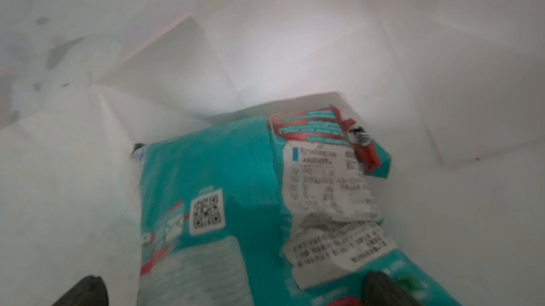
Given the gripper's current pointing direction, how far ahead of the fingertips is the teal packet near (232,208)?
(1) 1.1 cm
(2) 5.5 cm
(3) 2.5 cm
(3) 2.5 cm
